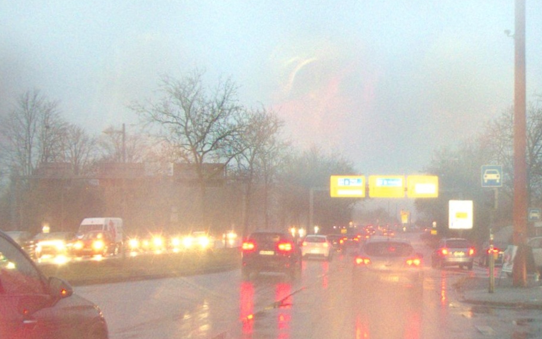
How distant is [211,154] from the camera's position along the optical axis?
60891 millimetres

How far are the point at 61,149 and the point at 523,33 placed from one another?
47.6 ft

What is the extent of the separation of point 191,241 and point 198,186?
57.8ft

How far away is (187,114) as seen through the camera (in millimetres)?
60421

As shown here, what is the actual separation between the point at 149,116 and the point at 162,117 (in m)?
0.77

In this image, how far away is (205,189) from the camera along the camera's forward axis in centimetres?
6076

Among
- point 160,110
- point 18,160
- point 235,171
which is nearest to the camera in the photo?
point 18,160

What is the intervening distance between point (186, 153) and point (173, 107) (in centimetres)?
407

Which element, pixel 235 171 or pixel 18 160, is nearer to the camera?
pixel 18 160

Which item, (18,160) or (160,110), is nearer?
(18,160)

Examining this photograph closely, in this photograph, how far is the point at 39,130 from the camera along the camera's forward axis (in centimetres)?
2720

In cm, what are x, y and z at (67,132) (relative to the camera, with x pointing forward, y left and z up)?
(2724, 547, 94)

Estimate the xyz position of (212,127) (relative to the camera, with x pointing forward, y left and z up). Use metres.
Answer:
(57.98, 3.43, 2.32)

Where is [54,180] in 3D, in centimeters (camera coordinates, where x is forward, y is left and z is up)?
(2726, 586, -32)

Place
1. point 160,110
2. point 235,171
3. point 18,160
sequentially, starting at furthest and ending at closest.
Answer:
point 235,171
point 160,110
point 18,160

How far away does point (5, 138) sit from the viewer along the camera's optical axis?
26982 millimetres

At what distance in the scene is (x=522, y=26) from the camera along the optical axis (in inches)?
1190

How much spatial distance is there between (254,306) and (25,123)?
9746 millimetres

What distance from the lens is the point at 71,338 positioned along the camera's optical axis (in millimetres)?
7333

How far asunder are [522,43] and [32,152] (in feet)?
49.7

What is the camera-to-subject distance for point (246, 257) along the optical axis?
107 feet

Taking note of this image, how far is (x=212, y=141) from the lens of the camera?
59.7 metres
